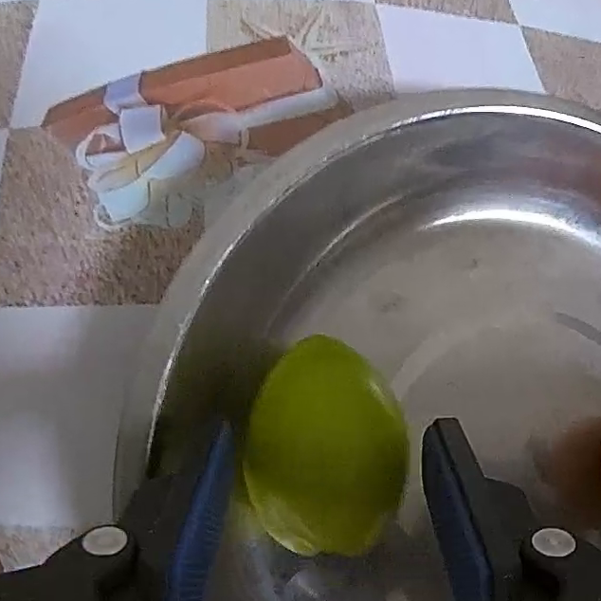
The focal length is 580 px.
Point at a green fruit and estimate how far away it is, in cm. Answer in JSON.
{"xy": [324, 446], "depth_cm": 11.6}
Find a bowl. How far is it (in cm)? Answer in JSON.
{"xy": [519, 258], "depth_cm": 18.3}
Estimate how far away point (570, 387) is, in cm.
17.3
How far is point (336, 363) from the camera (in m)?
0.13
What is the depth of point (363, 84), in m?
0.20
